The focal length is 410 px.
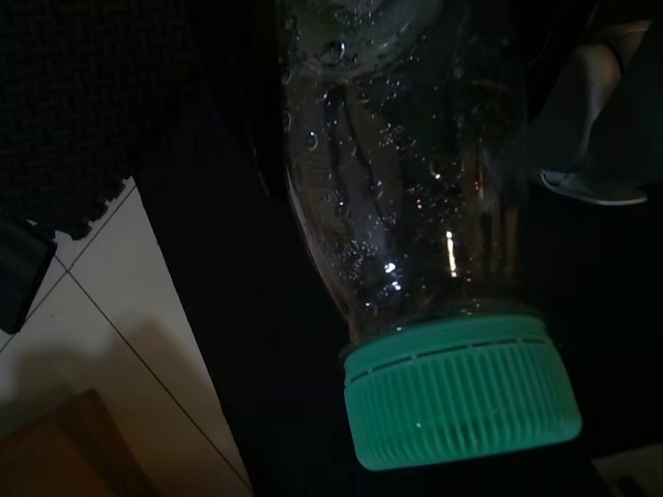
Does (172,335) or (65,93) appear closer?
(65,93)

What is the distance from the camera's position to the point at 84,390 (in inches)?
32.58

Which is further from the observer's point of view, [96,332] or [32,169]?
[96,332]

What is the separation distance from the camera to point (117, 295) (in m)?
0.789

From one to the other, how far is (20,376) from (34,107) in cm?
57.8

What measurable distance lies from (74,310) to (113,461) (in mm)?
301

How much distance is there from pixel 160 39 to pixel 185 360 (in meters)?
0.549

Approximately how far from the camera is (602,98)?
0.248m

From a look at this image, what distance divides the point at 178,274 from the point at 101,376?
28.5 cm

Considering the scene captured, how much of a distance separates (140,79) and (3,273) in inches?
20.08

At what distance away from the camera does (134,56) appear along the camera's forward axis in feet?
2.049

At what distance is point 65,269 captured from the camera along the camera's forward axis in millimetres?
811

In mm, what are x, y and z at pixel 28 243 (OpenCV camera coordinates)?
(-601, -21, 801)

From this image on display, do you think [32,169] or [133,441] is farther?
[133,441]

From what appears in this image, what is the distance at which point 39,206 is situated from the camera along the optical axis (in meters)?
0.717

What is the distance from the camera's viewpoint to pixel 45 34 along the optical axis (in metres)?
0.565

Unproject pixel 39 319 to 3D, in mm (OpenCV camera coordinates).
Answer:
(-603, 133, 835)

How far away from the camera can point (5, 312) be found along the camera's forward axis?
0.832 metres

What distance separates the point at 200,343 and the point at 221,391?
3.81 inches

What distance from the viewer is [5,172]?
655 millimetres

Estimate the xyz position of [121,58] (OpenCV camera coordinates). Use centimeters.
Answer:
(-32.2, -29.9, 61.9)
